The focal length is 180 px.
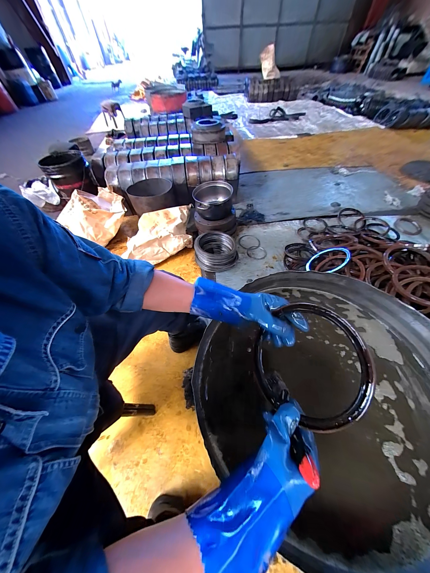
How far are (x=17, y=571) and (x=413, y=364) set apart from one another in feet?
2.480

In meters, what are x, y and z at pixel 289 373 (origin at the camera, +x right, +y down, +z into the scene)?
(0.197, 0.231, 0.484)

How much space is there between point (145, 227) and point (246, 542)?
1.127 m

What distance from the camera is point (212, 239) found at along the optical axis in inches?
41.93

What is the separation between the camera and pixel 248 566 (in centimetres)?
19.4

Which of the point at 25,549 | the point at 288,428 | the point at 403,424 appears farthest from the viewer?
the point at 403,424

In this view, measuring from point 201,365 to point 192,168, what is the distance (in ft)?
4.567

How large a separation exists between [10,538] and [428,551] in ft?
1.910

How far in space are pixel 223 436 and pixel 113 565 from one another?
23.2 centimetres

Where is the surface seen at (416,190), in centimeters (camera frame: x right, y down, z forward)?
(181.3, -86.6, 164.4)

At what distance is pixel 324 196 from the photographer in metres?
1.549

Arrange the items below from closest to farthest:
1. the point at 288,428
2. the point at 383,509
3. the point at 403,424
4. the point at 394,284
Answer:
the point at 288,428, the point at 383,509, the point at 403,424, the point at 394,284

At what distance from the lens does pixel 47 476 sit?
7.00 inches

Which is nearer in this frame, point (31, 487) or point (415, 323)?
point (31, 487)

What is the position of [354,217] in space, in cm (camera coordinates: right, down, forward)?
(97.4, -48.4, 128.1)

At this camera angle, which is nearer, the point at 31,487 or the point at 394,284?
the point at 31,487

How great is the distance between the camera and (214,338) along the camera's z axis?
0.517 metres

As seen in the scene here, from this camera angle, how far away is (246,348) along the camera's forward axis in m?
0.492

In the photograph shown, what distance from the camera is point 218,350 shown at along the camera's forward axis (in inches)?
19.43

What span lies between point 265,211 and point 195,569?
1.569 meters

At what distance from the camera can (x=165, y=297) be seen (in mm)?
380

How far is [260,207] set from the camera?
1455 mm

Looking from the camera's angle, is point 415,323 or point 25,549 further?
point 415,323
